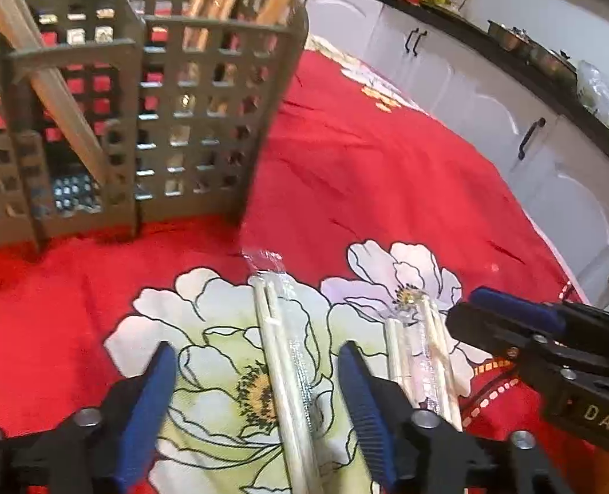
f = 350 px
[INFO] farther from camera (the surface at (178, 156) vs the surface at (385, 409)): surface at (178, 156)
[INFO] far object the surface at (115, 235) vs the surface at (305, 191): surface at (305, 191)
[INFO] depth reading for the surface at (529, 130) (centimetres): 70.7
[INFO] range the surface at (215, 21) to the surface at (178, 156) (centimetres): 6.4
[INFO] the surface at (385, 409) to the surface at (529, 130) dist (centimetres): 88.9
